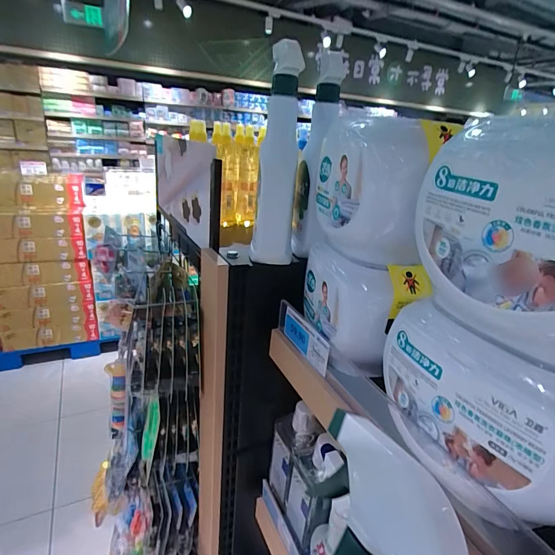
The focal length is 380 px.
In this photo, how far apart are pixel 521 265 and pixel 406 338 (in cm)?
10.9

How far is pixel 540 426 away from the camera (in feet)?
0.68

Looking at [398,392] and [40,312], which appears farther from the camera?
[40,312]

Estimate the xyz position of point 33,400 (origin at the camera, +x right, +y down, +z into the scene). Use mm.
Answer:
(-1458, 731, 2245)

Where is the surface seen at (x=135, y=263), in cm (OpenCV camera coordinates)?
(-29.4, -2.8, 77.6)

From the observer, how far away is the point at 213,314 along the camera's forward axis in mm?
567

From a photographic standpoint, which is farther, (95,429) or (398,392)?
(95,429)

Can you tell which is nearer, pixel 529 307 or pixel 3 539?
pixel 529 307

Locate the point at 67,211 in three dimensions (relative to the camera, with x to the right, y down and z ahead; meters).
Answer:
(-1.315, -0.416, 2.361)

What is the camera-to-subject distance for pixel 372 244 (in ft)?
1.18

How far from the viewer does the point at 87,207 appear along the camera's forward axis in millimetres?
2422

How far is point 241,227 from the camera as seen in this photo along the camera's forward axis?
870 millimetres

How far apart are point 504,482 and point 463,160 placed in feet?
0.65

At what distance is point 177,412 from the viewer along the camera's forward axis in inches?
24.86

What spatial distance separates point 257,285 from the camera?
47.7cm

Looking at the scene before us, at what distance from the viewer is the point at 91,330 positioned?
2658 mm

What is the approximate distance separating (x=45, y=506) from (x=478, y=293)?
2136 mm

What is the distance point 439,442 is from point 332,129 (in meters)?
0.31

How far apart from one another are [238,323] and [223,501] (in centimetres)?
33.1

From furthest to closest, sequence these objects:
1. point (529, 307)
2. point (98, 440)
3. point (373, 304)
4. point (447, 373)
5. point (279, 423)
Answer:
point (98, 440)
point (279, 423)
point (373, 304)
point (447, 373)
point (529, 307)

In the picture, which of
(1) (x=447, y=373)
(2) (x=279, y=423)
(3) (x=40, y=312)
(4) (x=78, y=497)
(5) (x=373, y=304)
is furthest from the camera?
(3) (x=40, y=312)

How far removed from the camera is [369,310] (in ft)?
1.17

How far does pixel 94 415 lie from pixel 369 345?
7.824 ft
